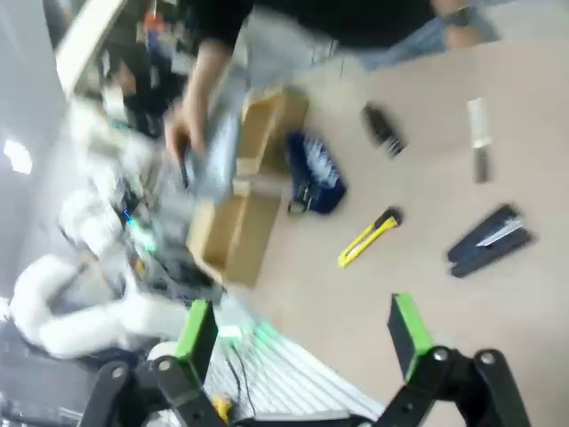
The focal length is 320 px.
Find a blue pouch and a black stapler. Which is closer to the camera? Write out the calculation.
Blue pouch: at (318, 187), depth ≈ 57.3 cm
Black stapler: at (500, 235), depth ≈ 32.3 cm
Comparison: 32.3 < 57.3
Closer to the camera: black stapler
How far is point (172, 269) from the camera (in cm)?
258.7
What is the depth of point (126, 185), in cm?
103.9
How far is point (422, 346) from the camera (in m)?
0.10
